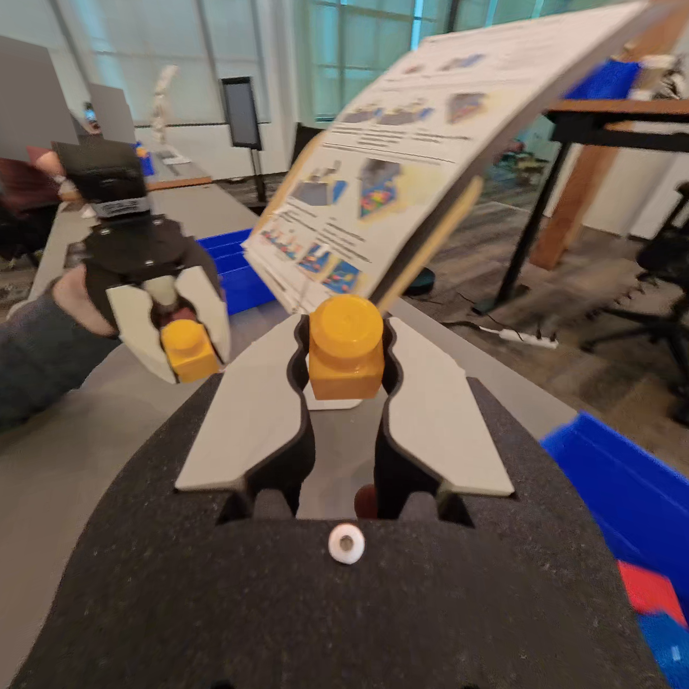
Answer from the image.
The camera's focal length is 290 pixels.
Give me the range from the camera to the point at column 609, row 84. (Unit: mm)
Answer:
1077
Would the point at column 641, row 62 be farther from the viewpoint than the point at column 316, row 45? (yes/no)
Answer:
No.
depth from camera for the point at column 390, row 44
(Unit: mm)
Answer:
4848
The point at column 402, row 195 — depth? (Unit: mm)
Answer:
295
